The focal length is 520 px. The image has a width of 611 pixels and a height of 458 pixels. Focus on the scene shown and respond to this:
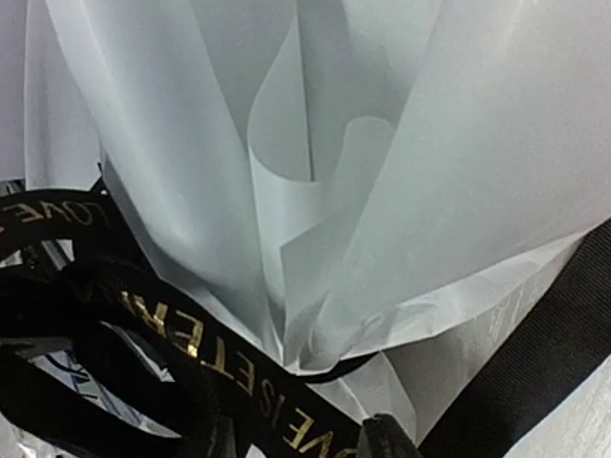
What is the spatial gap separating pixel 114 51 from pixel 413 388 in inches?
5.51

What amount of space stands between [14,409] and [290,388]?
6.2 cm

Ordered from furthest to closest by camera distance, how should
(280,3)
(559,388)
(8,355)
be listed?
(280,3), (559,388), (8,355)

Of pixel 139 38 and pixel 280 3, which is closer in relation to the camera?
pixel 139 38

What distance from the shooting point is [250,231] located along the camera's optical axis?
0.132 metres

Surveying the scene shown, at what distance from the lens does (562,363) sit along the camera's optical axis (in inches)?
4.95

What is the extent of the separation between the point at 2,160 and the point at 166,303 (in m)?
0.606

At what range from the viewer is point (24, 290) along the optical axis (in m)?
0.113

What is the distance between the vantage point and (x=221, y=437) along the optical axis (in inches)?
3.47

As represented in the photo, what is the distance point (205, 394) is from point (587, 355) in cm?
9.7

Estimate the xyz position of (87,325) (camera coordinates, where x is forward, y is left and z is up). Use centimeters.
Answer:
(12.0, 5.4, -2.5)

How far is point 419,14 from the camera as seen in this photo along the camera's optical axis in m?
0.142

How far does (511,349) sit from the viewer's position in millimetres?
137

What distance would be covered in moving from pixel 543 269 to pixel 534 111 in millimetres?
42

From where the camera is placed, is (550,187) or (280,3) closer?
(550,187)

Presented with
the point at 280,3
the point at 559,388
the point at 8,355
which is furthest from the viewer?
the point at 280,3

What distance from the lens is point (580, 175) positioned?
0.114 m

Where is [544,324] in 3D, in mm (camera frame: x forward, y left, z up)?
(129, -65, -27)

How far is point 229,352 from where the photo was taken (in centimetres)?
10.9

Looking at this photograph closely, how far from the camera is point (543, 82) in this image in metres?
0.118

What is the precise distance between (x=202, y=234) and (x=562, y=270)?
0.303ft

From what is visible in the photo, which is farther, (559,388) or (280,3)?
(280,3)

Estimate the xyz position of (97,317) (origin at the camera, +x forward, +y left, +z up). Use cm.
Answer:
(11.9, 5.1, -2.2)
